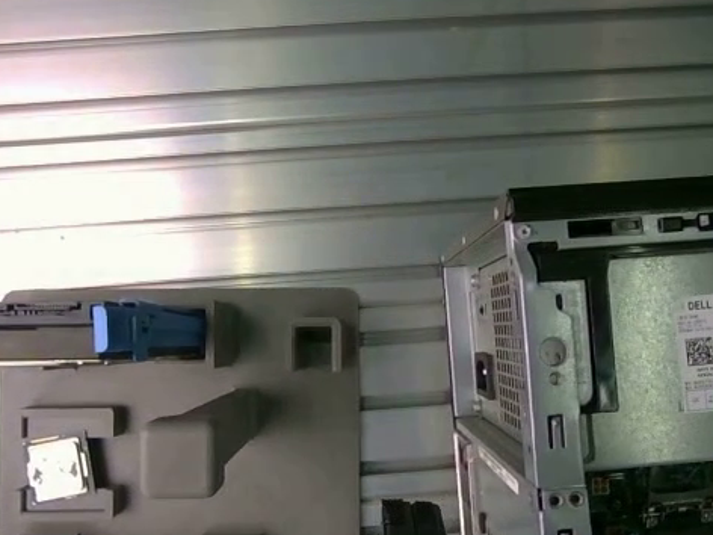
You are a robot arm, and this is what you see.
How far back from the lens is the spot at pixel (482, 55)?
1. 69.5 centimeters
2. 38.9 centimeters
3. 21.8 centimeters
2

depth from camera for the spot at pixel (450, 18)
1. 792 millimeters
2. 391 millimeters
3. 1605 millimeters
2

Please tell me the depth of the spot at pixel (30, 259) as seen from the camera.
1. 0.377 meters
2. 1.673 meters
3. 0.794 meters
1

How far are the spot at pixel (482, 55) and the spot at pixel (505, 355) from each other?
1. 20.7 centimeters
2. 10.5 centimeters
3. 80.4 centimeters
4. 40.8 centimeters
1

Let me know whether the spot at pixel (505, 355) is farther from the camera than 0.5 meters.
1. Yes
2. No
2

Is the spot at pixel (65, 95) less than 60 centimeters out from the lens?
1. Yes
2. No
1

